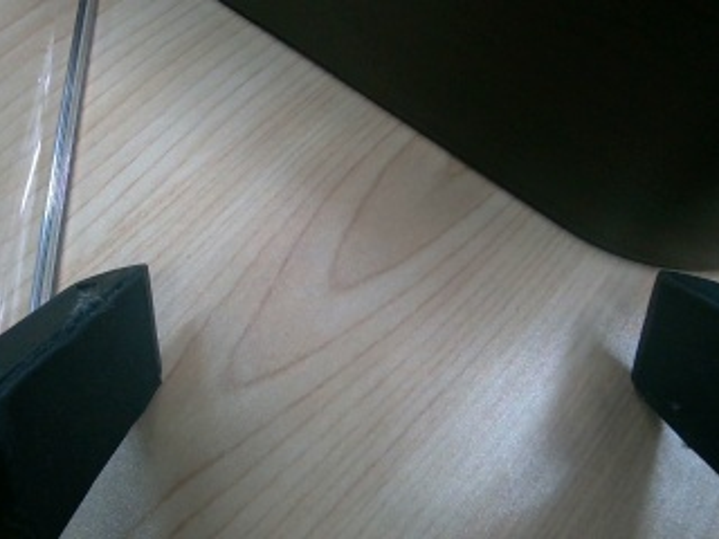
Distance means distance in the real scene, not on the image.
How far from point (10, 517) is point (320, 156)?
0.089m

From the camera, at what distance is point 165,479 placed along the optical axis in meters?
0.086

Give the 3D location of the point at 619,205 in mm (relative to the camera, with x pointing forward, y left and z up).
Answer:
(93, -49, 12)

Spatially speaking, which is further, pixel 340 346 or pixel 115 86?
pixel 115 86

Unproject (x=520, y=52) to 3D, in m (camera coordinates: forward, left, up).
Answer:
(0.084, -0.028, 0.037)

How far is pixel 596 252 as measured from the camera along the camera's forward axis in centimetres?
10.7

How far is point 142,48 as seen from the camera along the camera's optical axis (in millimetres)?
131

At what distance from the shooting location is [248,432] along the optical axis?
3.54 inches

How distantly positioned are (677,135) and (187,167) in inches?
3.86

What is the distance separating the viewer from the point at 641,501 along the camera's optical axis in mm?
87

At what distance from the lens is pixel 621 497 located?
3.42 inches

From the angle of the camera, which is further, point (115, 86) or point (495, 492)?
point (115, 86)

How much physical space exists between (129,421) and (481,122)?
0.283 ft

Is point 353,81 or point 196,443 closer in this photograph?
point 196,443

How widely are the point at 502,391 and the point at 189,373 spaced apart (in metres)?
0.061

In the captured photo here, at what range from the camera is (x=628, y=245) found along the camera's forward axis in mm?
101

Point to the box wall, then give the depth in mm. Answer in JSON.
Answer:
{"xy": [603, 111], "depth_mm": 81}

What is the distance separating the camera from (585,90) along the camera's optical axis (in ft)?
0.264
